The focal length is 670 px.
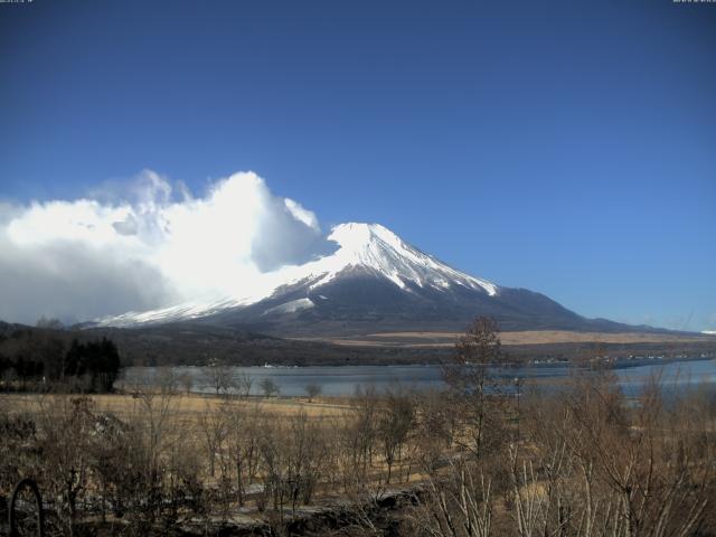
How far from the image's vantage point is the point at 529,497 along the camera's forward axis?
25.0 ft

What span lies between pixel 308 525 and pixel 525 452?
24.5ft

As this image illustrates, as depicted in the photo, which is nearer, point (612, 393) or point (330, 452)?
point (612, 393)

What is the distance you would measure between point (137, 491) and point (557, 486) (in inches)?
408

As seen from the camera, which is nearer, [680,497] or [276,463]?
[680,497]

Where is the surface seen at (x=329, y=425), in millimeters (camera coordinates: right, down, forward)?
(-1431, 7884, 33375)

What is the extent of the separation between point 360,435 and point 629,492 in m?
22.1

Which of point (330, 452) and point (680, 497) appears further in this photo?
point (330, 452)

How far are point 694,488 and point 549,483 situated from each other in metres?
4.70

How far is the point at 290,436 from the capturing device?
21.4 m

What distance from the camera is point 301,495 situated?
21.4m

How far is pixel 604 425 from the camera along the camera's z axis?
8.06 meters

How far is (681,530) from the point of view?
7.68 meters

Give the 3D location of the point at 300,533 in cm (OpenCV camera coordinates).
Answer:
(-165, 756, 1902)

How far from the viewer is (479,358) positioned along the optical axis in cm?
2723

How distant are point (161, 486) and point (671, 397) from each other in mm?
13558

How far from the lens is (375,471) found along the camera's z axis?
30281mm

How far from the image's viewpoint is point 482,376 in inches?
1060

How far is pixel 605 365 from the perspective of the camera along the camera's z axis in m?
23.1

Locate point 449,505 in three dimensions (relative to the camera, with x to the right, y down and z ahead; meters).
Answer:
(1.84, 4.78, 13.44)

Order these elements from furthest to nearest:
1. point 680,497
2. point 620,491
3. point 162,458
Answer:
point 162,458 > point 680,497 > point 620,491

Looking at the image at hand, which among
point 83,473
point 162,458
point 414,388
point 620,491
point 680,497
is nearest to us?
point 620,491

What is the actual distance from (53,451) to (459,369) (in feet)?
56.1
